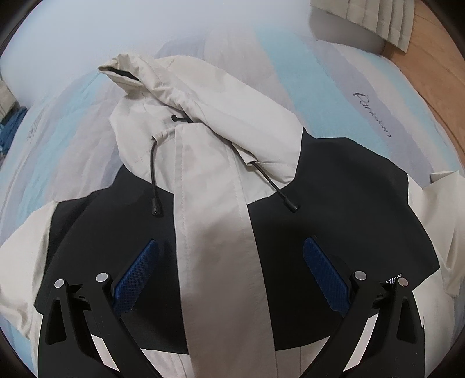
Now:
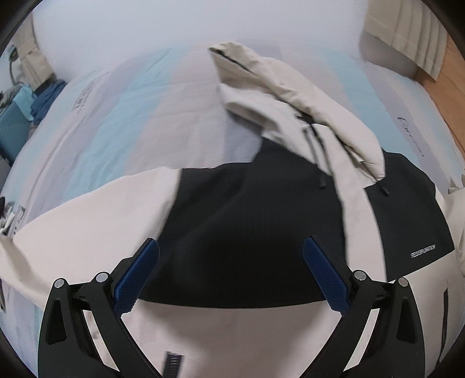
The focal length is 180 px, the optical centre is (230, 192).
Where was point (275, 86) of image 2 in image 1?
[151, 89]
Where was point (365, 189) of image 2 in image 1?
[249, 205]
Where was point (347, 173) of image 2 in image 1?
[215, 185]
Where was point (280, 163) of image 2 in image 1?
[117, 189]
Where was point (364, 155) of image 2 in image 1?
[253, 152]
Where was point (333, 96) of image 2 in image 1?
[253, 81]
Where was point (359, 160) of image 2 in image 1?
[247, 161]
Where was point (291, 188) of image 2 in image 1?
[119, 220]
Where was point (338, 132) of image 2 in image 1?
[212, 127]
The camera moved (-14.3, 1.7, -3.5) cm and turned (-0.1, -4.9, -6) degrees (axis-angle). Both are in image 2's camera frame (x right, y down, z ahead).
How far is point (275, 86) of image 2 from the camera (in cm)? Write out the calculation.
Match in image 1: (151, 89)
Lens distortion: too large to triangulate
Estimated depth ≈ 23.7 cm
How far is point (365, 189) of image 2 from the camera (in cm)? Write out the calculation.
Match in image 1: (249, 205)
Lens distortion: too large to triangulate
Estimated depth ≈ 18.0 cm
